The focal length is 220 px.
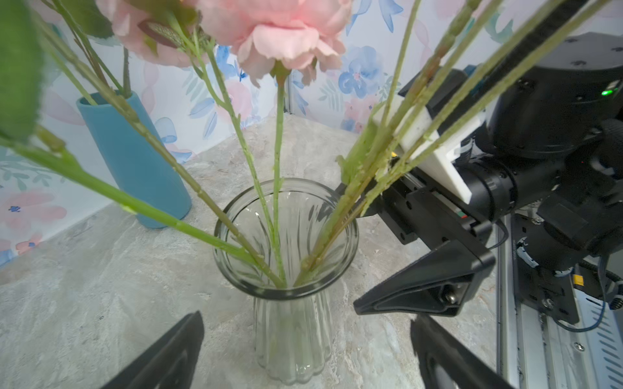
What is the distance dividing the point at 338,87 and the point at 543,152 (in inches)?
26.57

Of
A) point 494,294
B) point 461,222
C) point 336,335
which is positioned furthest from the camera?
point 494,294

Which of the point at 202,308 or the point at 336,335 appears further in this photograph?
the point at 202,308

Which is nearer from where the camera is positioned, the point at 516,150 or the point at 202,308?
the point at 516,150

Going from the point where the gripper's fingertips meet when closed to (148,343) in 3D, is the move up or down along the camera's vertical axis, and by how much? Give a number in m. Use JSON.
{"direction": "down", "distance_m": 0.129}

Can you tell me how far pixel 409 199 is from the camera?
0.602ft

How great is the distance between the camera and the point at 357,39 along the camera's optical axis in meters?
0.630

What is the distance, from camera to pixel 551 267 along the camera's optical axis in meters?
0.345

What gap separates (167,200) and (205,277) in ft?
0.511

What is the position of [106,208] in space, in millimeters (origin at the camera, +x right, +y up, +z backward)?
(-424, -18, -462)

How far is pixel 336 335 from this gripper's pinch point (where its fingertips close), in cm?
24.3

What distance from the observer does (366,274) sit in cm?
36.2

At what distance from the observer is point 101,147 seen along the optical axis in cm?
32.1

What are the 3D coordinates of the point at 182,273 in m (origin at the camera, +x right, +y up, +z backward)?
(-0.206, -0.115, -0.361)

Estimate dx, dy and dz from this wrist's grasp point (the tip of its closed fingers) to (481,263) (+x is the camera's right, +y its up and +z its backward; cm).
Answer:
(10.4, 1.5, -3.4)

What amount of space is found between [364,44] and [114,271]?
0.770 meters

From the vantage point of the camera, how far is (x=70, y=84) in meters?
0.387

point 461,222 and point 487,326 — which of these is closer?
point 461,222

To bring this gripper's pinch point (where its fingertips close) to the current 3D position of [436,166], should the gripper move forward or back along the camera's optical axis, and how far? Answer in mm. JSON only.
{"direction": "forward", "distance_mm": 59}

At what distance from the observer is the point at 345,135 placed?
2.277 ft

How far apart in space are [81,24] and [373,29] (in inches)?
24.59

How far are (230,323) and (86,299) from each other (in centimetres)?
23.2

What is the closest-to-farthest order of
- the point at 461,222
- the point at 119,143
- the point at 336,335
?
the point at 461,222 < the point at 336,335 < the point at 119,143

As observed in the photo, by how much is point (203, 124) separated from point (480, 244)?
2.214ft

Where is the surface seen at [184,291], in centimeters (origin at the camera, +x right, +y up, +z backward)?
(-19.0, -13.4, -34.0)

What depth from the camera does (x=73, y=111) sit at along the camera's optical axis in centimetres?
40.1

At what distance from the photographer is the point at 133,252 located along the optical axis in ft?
1.275
